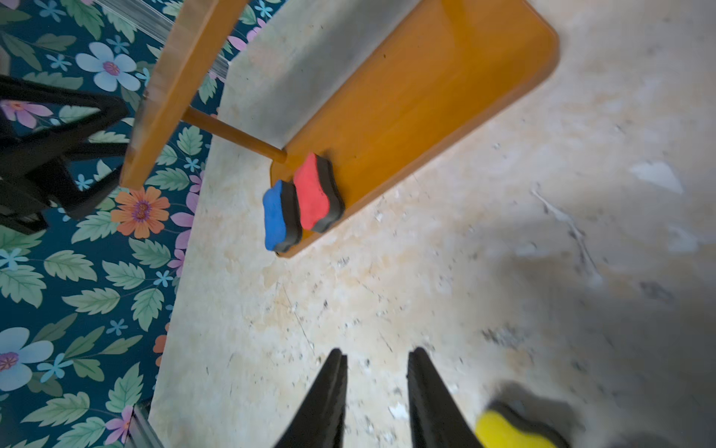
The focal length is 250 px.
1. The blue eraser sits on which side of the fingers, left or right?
Pretty sure it's left.
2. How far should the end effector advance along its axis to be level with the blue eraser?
Still 14.9cm.
